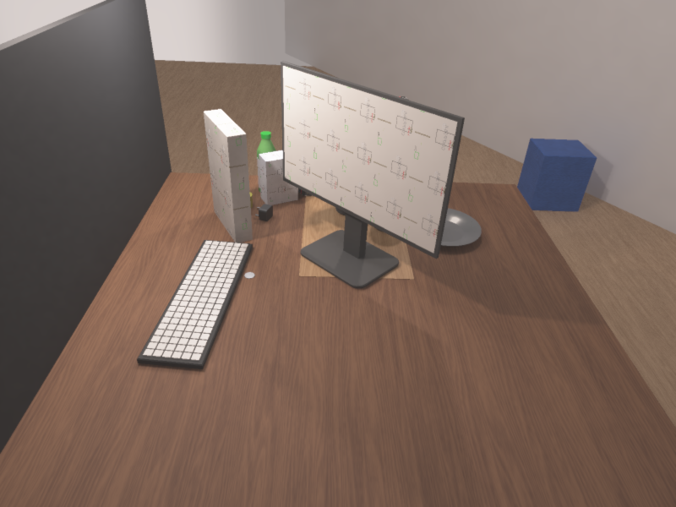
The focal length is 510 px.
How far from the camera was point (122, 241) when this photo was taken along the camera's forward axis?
1307mm

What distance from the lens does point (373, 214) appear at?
1.189m

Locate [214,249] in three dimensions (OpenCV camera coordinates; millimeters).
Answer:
(-317, -10, 1304)

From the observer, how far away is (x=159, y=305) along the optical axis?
3.747 ft

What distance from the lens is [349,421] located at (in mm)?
907

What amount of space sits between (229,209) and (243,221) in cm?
4.9

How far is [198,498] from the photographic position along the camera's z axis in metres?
0.779

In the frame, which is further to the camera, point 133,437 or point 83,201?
point 83,201

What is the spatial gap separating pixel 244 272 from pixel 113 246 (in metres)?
0.327

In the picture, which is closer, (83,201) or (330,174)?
(83,201)

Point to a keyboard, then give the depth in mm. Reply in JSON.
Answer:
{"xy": [197, 307], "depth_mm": 1117}

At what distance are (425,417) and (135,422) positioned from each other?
20.15 inches

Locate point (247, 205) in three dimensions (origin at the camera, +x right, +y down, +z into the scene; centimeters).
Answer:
(-23.5, -12.3, 131.6)

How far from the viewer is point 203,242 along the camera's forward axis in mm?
1336

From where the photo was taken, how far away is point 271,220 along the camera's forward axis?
1.471 m

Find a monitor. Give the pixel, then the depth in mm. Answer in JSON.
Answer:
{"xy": [367, 168], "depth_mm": 1145}

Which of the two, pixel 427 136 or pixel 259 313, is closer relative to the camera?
pixel 427 136

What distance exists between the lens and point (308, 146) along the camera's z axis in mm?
1259

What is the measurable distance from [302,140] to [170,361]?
612mm

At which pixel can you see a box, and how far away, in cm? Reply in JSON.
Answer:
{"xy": [274, 180], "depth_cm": 150.1}
